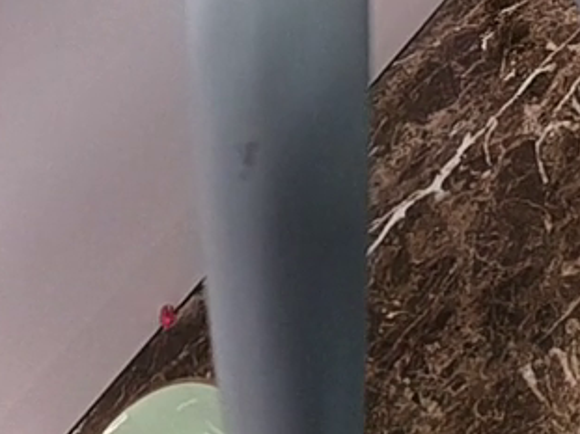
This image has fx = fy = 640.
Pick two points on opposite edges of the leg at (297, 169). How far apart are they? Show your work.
Real span ≈ 1.3 cm
Endpoints: (199, 173), (367, 167)
Span in pixels = sqrt((367 - 199)^2 + (173 - 167)^2) = 168 px
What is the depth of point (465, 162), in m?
0.418
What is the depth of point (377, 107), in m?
0.542
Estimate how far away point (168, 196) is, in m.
0.504
